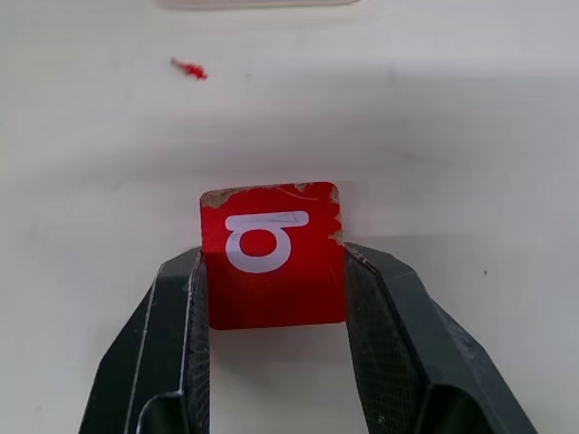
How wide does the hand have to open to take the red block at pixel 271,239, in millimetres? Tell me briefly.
To grasp the red block at pixel 271,239, the gripper must open about 30 millimetres.

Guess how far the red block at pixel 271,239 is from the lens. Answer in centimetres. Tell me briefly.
The depth of the red block at pixel 271,239 is 9.6 centimetres.

